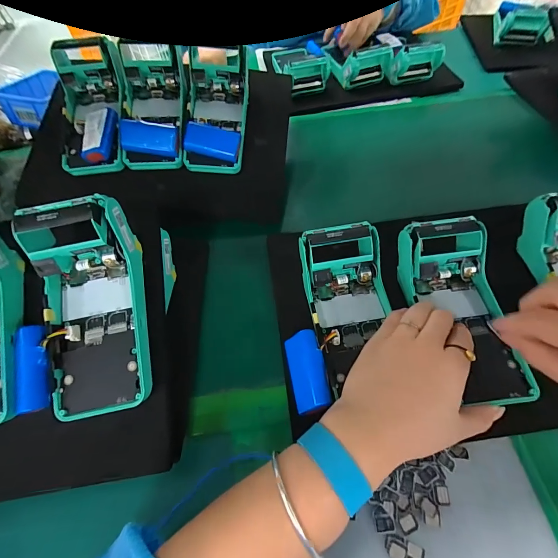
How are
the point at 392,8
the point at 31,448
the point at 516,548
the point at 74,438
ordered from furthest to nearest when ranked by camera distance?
1. the point at 392,8
2. the point at 74,438
3. the point at 31,448
4. the point at 516,548

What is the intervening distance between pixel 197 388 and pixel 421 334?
211mm

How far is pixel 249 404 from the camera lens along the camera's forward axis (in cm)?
28.9

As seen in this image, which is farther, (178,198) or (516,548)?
(178,198)

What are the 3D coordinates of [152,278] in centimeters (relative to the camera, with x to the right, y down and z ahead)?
(-12.0, -0.1, 29.5)

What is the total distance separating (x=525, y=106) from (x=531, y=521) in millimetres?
574

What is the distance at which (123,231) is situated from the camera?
0.267 meters

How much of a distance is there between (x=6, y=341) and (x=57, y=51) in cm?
36.2

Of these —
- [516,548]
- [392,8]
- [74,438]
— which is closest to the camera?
[516,548]

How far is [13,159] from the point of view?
531 millimetres

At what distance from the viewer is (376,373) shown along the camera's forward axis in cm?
24.3

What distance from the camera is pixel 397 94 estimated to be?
570 mm

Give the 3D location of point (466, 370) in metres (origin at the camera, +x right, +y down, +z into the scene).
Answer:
(0.144, 0.070, 0.240)

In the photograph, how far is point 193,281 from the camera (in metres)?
0.365

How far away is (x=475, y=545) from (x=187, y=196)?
1.468ft

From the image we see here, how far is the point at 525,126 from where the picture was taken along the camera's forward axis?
51.1 centimetres

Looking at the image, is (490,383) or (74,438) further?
(74,438)

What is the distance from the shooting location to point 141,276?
0.925ft

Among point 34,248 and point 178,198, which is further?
point 178,198

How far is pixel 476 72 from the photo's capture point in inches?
23.76

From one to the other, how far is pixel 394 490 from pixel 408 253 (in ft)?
0.683

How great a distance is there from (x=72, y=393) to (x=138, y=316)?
0.080m

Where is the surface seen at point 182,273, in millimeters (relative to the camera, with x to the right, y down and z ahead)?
(-114, -7, 366)
